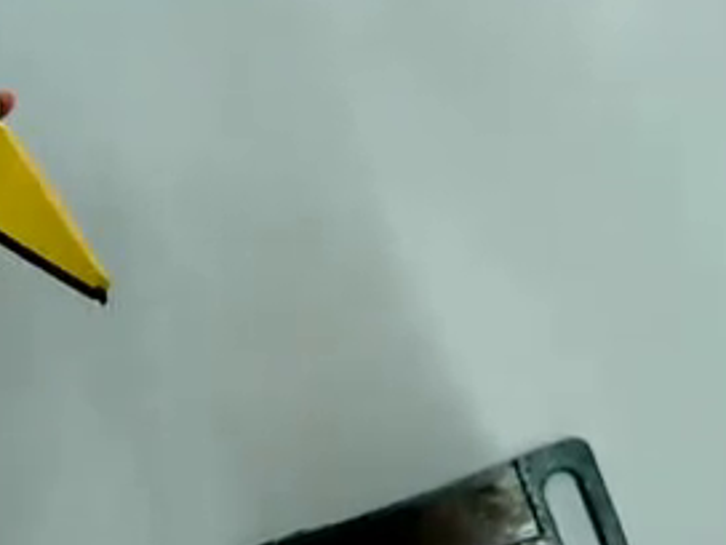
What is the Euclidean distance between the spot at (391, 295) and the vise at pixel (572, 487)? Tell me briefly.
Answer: Roughly 0.095 m.
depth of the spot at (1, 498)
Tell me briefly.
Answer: Approximately 0.214 m.
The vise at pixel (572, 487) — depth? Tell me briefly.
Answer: 0.172 m, roughly.
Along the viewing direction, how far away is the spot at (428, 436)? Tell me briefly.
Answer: Looks like 0.189 m.
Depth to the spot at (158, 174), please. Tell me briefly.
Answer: The camera is 0.255 m from the spot at (158, 174).
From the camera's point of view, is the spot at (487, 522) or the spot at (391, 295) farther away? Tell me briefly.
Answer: The spot at (391, 295) is further.
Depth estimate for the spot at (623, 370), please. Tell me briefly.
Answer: It's 0.185 m away.
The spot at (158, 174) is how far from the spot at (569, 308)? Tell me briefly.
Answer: The distance is about 0.191 m.
